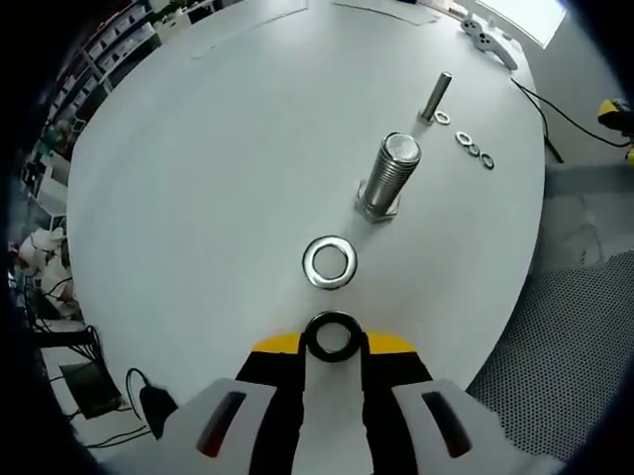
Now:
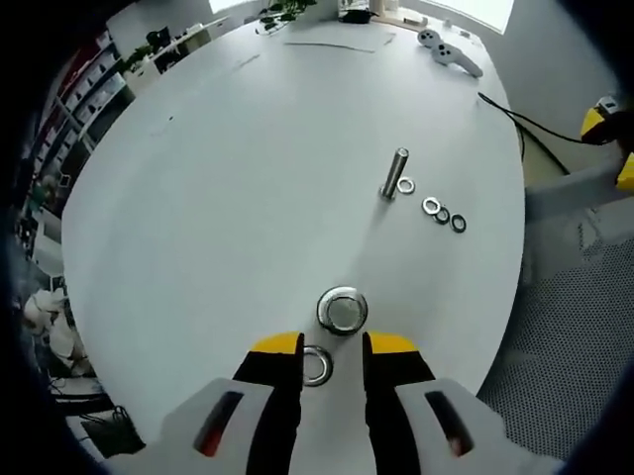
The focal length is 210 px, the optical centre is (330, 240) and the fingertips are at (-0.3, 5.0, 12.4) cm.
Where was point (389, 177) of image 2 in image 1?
[429, 101]
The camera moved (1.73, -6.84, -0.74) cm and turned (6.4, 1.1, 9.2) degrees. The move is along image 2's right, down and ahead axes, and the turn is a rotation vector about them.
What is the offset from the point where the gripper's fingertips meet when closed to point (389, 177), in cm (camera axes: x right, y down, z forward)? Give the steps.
Same point in image 1: (429, 101)
Lens distortion: too large to triangulate
Depth by eye ≈ 15.6 cm
Right of the camera ≈ 4.7 cm
Down from the camera ≈ -5.0 cm
Offset = (right, down, depth) - fingertips = (4.7, -5.0, 15.6) - (-0.3, 5.0, 12.4) = (5.0, -10.0, 3.2) cm
Between the fingers? no
